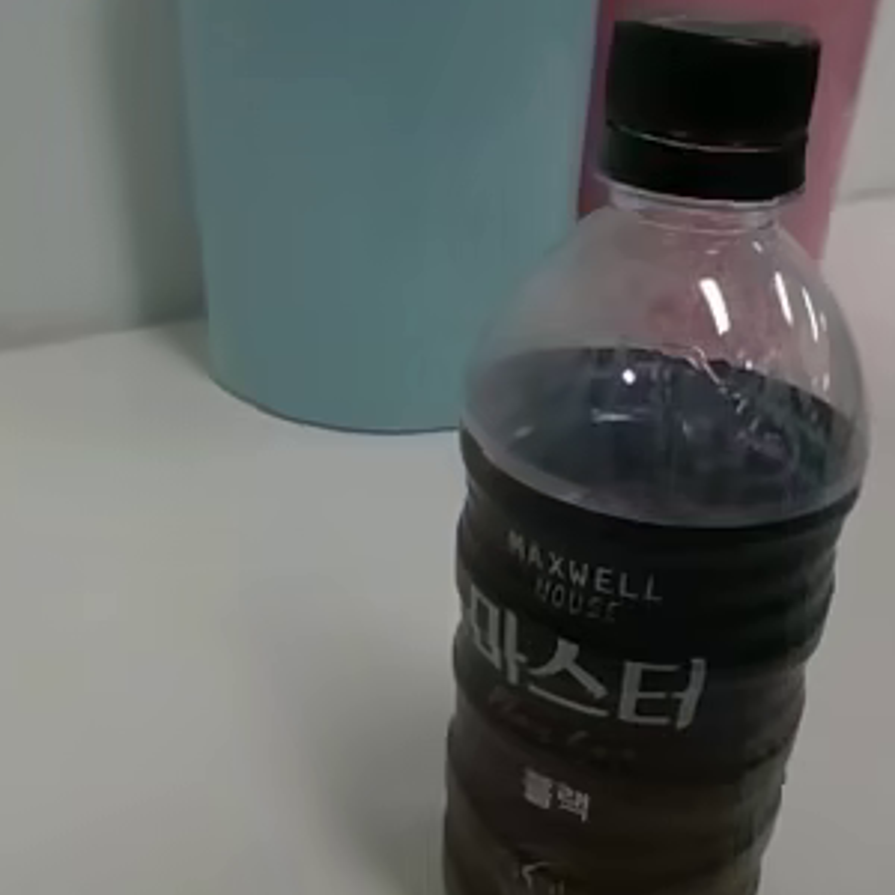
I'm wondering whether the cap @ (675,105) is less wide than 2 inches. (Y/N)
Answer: Y.
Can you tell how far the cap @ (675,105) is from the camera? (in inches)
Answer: 6.3 inches, roughly.
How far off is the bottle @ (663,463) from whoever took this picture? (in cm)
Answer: Approximately 17.5 centimeters.
